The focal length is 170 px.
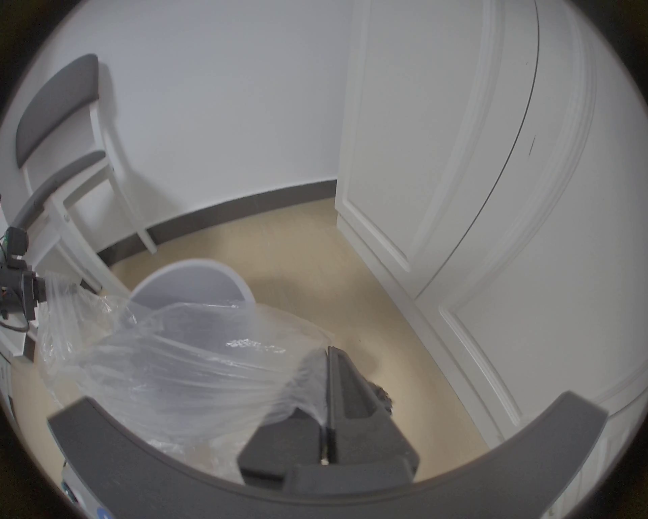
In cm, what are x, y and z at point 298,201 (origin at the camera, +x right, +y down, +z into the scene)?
(-10.9, -25.6, 74.2)

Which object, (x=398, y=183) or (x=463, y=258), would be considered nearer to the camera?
(x=463, y=258)

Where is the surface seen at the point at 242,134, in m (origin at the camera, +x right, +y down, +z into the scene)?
(-0.266, -0.409, 0.464)

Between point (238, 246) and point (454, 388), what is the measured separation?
0.752 metres

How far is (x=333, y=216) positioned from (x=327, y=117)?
0.387 metres

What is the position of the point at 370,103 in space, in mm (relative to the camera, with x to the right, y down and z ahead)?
(98, -324, 281)

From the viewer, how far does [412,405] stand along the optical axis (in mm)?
280

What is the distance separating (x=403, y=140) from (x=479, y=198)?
164 mm

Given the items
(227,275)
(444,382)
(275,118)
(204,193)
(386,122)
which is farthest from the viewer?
(204,193)

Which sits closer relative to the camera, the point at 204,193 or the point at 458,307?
the point at 458,307

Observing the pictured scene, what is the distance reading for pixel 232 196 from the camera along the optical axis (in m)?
0.600

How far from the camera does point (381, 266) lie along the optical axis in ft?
1.537

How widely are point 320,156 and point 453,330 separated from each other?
0.707 metres

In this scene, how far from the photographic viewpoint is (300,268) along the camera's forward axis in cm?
52.8

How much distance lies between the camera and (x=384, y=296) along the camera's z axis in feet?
1.552

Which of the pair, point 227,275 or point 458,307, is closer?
point 227,275

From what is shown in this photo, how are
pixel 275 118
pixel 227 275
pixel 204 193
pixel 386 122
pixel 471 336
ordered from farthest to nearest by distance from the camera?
pixel 204 193 > pixel 275 118 > pixel 386 122 > pixel 471 336 > pixel 227 275

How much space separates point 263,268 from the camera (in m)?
0.519

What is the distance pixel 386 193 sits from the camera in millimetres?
347

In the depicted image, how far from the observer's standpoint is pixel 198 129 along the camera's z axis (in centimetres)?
38.5

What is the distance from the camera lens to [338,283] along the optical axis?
19.60 inches

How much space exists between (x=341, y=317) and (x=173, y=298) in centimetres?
36.3

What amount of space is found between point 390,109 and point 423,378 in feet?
1.859
